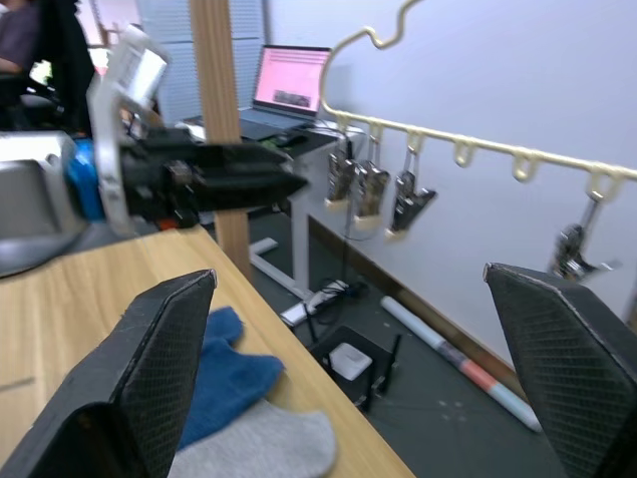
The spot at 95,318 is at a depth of 46 centimetres.
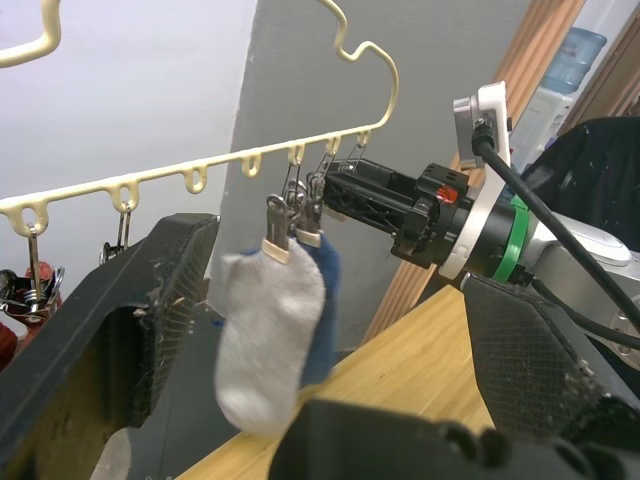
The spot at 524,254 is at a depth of 23 centimetres.
